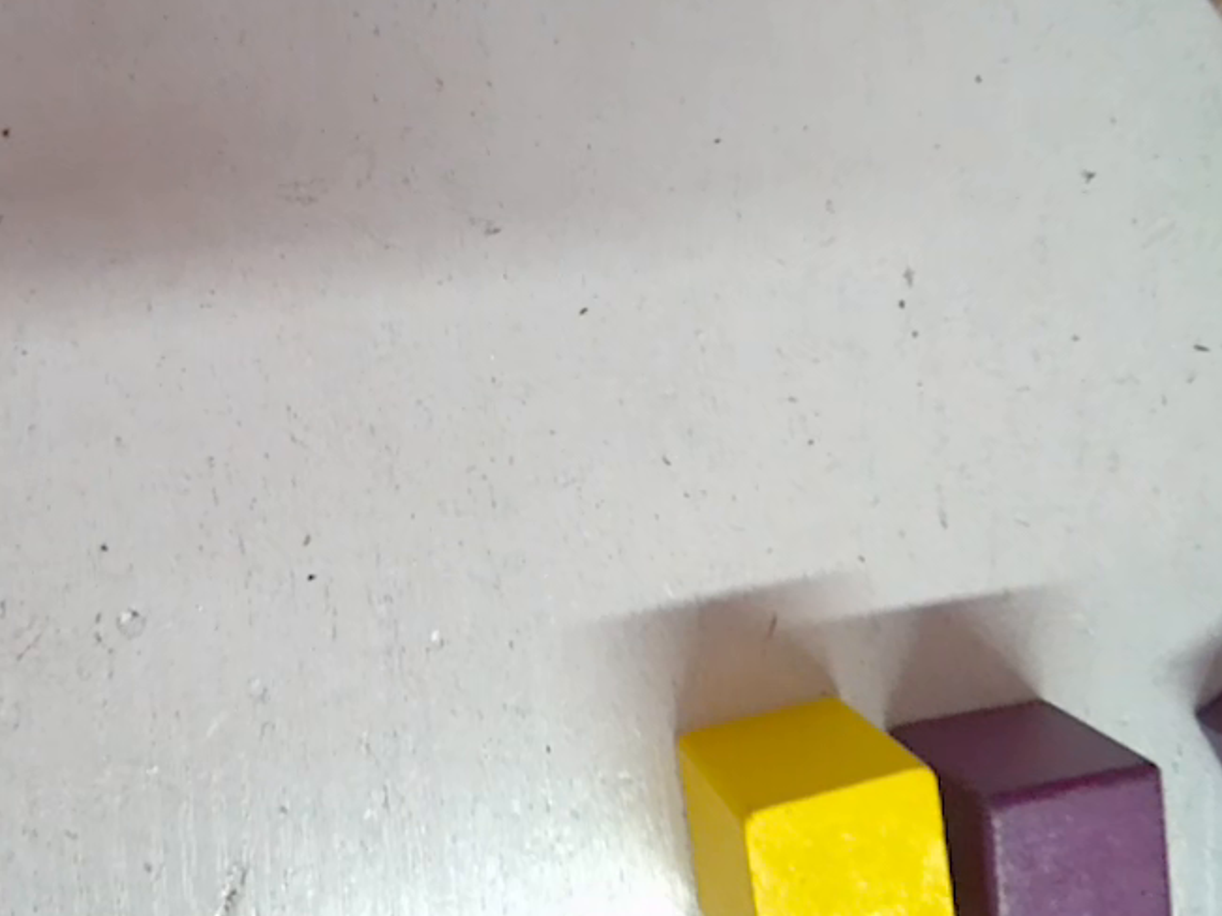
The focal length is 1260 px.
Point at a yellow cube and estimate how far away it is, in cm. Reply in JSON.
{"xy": [817, 830], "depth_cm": 17.6}
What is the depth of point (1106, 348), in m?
0.212
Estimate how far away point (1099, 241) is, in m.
0.212
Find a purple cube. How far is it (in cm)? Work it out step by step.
Location: (1042, 791)
Edge pixels: (949, 865), (1161, 808)
Span in pixels = sqrt((1161 - 949)^2 + (865 - 808)^2) = 220 px
Physical span ≈ 3.2 cm
Distance = focal length * physical span / span in pixels = 1260 * 3.2 / 220 = 18.3 cm
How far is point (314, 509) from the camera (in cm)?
19.4
